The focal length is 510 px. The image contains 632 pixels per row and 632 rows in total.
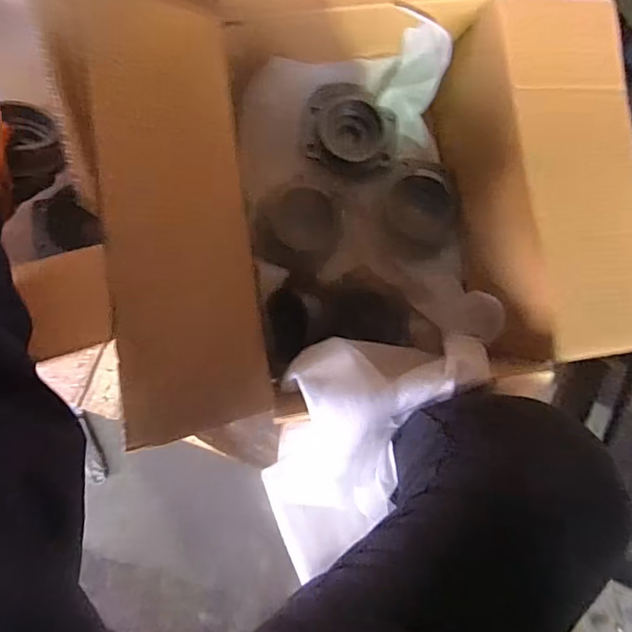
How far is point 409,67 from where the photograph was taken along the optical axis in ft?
1.961

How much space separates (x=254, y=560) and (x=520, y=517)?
49.9 centimetres

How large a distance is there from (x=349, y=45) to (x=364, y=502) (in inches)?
19.78

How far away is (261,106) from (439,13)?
240 millimetres

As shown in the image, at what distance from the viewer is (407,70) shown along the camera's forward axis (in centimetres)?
60.7

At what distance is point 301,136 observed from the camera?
66.2 centimetres

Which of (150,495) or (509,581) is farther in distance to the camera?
(150,495)

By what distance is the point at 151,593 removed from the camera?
0.751m

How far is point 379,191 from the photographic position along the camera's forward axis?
677mm

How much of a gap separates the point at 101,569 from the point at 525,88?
81.8cm

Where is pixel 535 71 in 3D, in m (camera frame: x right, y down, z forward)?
(0.222, -0.250, 0.509)

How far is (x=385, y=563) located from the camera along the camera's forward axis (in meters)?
0.402

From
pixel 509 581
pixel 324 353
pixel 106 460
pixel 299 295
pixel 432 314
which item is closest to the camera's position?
pixel 509 581

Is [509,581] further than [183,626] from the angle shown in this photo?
No

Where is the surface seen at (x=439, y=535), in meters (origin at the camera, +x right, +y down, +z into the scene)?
(0.090, 0.159, 0.397)

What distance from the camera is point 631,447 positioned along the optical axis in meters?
0.576

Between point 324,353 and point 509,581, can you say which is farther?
point 324,353

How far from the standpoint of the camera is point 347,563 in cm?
40.5

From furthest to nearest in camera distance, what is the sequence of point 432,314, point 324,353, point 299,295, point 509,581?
point 432,314 > point 299,295 > point 324,353 > point 509,581

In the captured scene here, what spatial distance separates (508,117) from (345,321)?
0.285 m

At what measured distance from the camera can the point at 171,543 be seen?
0.762 metres

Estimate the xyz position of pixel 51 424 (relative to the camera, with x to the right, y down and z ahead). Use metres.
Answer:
(-0.141, 0.057, 0.275)

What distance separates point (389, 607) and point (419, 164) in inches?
19.67
